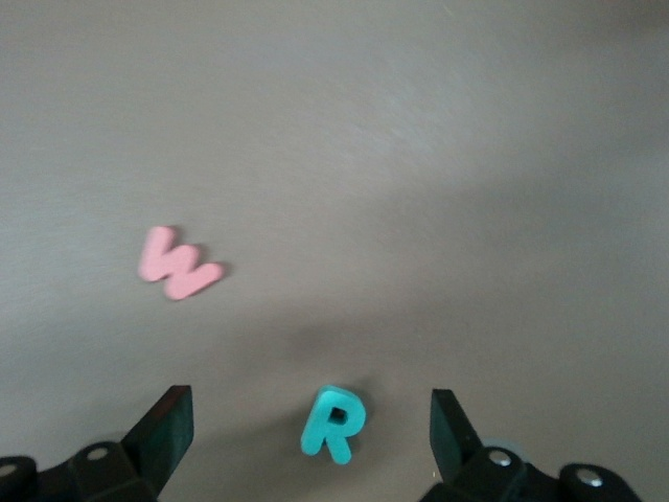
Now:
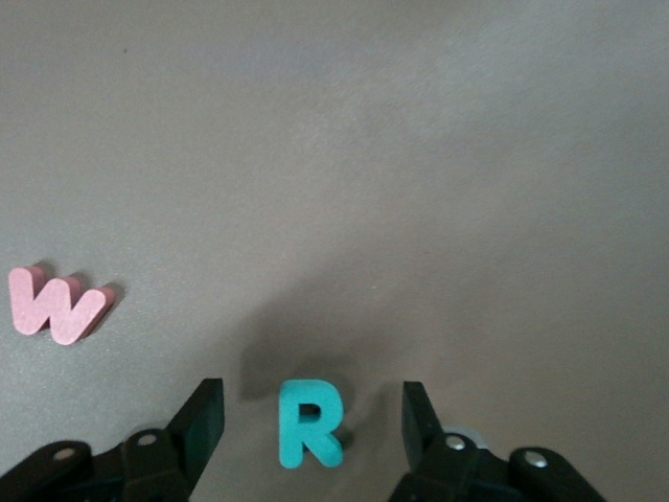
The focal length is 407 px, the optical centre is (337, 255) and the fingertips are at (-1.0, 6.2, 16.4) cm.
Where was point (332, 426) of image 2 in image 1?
[352, 432]
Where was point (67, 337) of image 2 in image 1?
[177, 293]
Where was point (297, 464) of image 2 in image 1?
[315, 453]
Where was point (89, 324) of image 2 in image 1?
[198, 289]
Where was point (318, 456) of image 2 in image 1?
[333, 454]
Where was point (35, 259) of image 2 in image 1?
[171, 223]
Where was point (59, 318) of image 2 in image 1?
[176, 276]
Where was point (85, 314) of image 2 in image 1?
[197, 280]
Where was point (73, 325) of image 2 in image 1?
[185, 285]
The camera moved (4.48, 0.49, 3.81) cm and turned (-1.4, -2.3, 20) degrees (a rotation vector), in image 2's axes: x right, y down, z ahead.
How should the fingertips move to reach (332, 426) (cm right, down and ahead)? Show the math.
Match in image 1: (352, 432)
Lens distortion: small
With the camera's turn undone = (352, 432) rotated by (1.4, 2.3, -20) degrees = (426, 403)
Parallax in x = 426 - 332 = 94 px
Pixels from centre = 426 - 337 = 89 px
Depth = (focal length × move right - pixels from centre × move ahead) / parallax = (407 × 4.48 - 89 × 3.81) / 94 = (1823.36 - 339.09) / 94 = 1484.27 / 94 = 15.8 cm
Right of the camera = (x - centre x) × depth / focal length = (332 - 337) × 15.8 / 407 = -0.2 cm
Down from the camera = (y - centre y) × depth / focal length = (426 - 255) × 15.8 / 407 = 6.6 cm
Offset = (right, down, depth) - fingertips = (-0.2, 6.6, 15.8) - (-1.0, 6.2, 16.4) = (0.8, 0.4, -0.6) cm
Is that point where the fingertips would close? yes
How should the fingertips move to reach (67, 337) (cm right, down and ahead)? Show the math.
Match in image 1: (177, 293)
Lens distortion: small
With the camera's turn undone = (177, 293) rotated by (1.4, 2.3, -20) degrees = (216, 331)
Parallax in x = 216 - 67 = 149 px
Pixels from centre = 216 - 337 = -121 px
Depth = (focal length × move right - pixels from centre × move ahead) / parallax = (407 × 4.48 - (-121) × 3.81) / 149 = (1823.36 - (-461.01)) / 149 = 2284.37 / 149 = 15.3 cm
Right of the camera ≈ -10.3 cm
Down from the camera ≈ 3.1 cm
Offset = (right, down, depth) - fingertips = (-10.3, 3.1, 15.3) - (-1.0, 6.2, 16.4) = (-9.3, -3.1, -1.1) cm
Is that point where the fingertips would close? no
